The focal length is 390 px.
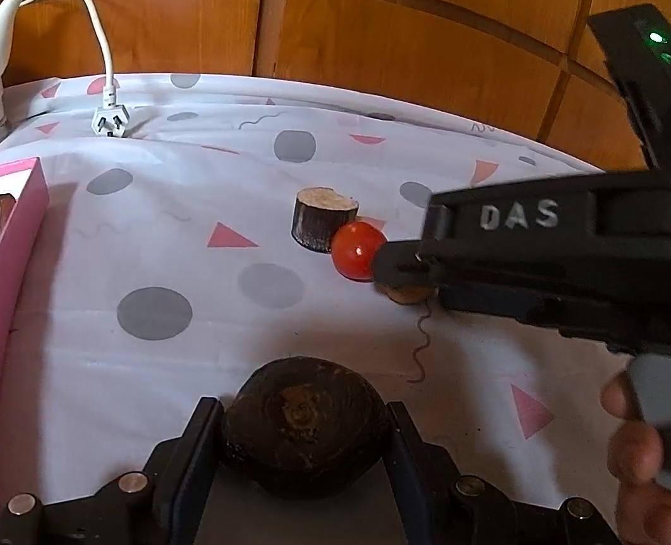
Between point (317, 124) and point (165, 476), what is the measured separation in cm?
32.3

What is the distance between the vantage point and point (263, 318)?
0.154 meters

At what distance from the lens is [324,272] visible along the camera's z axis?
18.9 centimetres

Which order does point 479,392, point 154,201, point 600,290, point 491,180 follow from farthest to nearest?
point 491,180, point 154,201, point 479,392, point 600,290

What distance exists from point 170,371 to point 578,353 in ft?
0.675

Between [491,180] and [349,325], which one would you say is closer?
[349,325]

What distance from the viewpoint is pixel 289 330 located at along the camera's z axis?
0.153 meters

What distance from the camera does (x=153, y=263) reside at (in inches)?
6.37

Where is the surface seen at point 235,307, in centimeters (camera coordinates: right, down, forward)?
(-4.1, 1.4, 15.5)

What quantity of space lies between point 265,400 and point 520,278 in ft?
0.245

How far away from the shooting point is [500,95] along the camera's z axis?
17.01 inches

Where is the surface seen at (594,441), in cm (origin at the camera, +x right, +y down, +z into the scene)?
(12.5, 7.5, 14.0)

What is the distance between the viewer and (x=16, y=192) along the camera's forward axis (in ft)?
0.532

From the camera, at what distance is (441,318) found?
0.183 metres

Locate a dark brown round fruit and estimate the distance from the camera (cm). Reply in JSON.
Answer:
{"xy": [305, 432], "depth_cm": 9.7}

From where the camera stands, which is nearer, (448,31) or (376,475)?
(376,475)

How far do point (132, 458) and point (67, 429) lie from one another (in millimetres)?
25

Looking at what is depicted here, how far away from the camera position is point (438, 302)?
0.192 m
